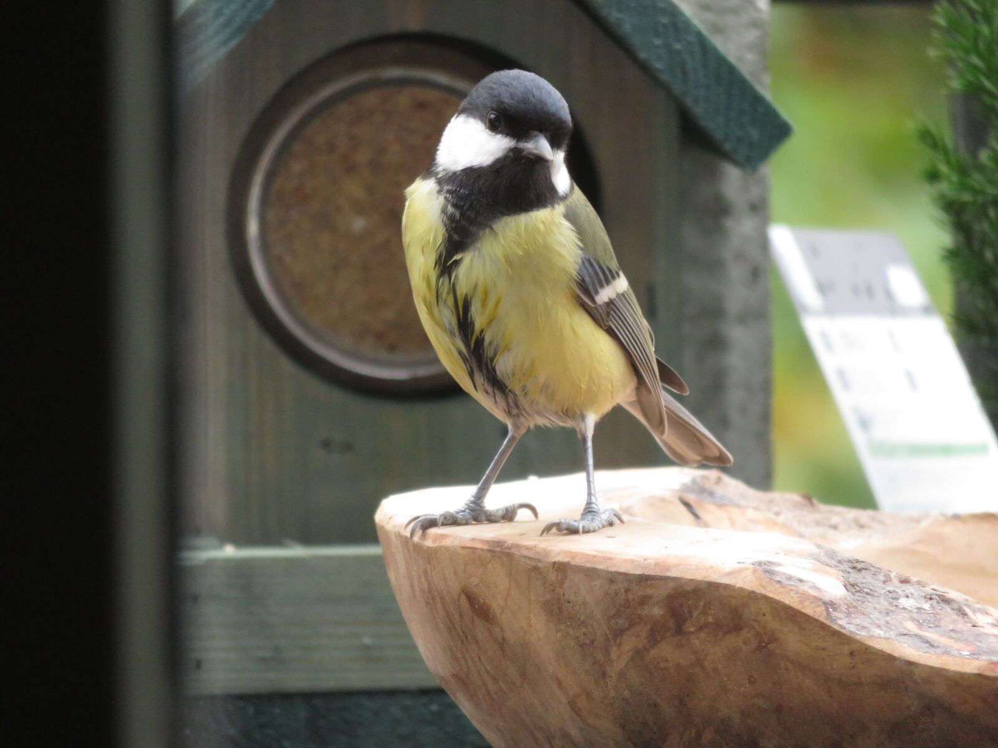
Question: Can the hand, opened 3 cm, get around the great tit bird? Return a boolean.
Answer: false

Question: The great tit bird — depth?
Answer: 38.9 cm

